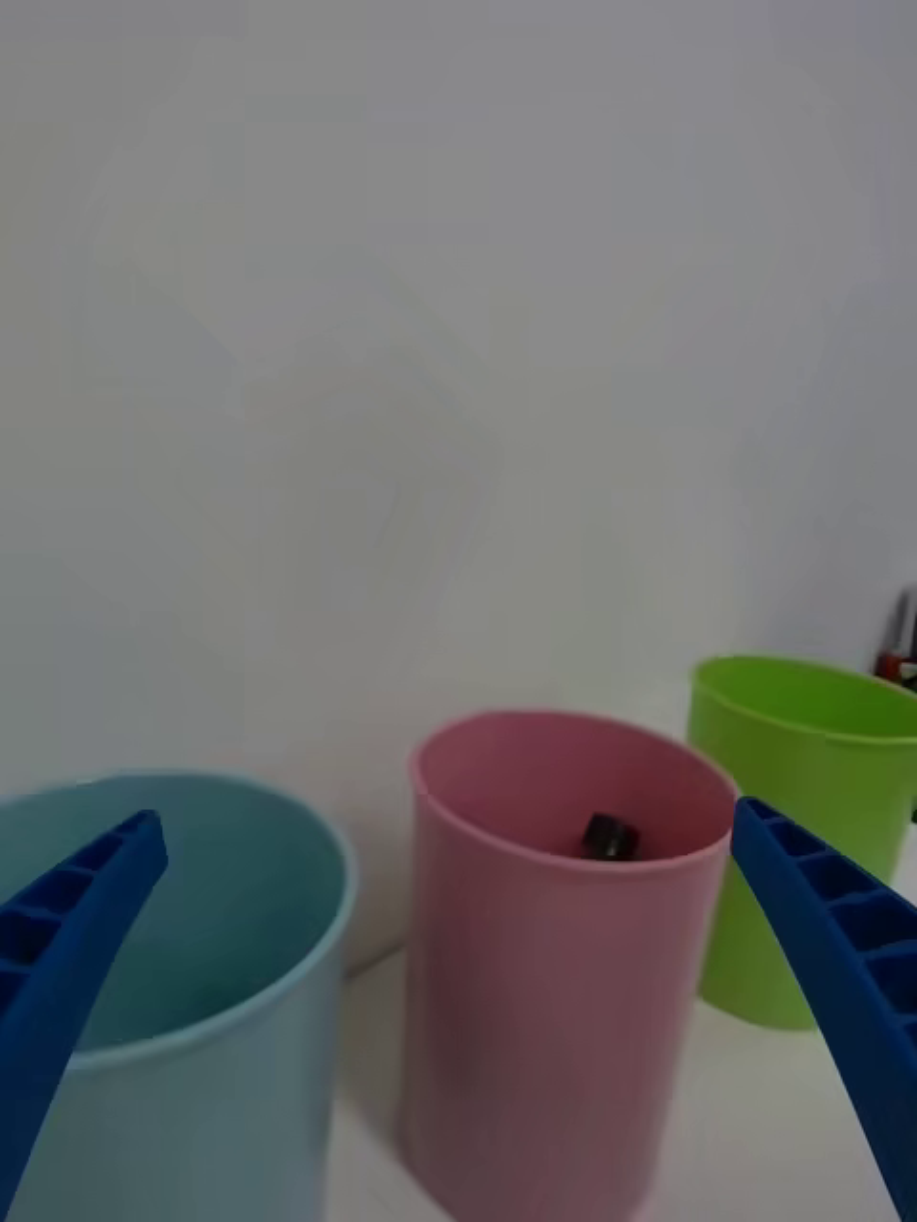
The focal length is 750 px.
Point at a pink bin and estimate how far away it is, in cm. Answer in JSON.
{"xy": [553, 993], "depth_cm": 32.4}
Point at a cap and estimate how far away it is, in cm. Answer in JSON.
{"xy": [610, 835], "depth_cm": 44.2}
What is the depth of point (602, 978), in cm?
32.2
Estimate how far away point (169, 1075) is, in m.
0.207
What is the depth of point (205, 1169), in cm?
22.5
